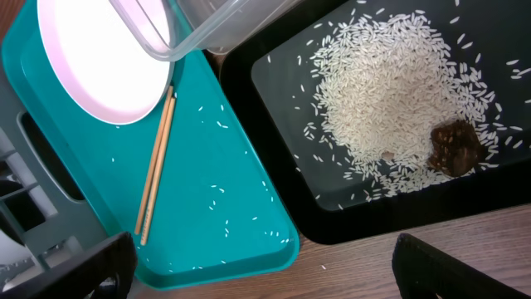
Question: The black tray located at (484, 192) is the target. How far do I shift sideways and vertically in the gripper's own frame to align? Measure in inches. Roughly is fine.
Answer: Right 7in, then down 2in

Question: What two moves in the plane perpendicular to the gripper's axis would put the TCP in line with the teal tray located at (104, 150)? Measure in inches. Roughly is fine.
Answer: Left 9in, then down 3in

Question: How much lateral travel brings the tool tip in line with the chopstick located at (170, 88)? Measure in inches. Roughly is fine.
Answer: Left 4in

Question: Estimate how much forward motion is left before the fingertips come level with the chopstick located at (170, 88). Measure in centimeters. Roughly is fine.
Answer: About 22cm

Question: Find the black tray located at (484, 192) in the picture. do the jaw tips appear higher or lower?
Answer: Lower

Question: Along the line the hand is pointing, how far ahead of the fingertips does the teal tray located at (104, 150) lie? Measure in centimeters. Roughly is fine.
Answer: About 26cm

